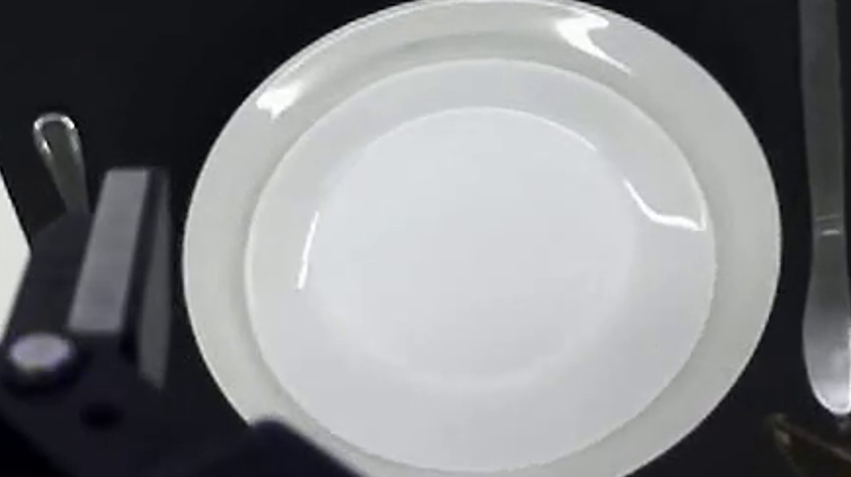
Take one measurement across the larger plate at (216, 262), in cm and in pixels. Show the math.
True size: about 24.1 cm
Edges: (237, 111), (736, 378)
Size in the image = sqrt((736 - 237)^2 + (378 - 111)^2) = 566 px
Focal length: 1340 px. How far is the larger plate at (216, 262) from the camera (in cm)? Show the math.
Distance from the camera = focal length * true size / size in the image = 1340 * 24.1 / 566 = 57.1 cm
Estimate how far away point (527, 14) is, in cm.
50.6
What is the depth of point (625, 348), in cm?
57.0
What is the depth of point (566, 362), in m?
0.58
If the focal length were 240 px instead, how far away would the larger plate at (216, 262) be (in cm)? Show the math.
Distance from the camera = focal length * true size / size in the image = 240 * 24.1 / 566 = 10.2 cm
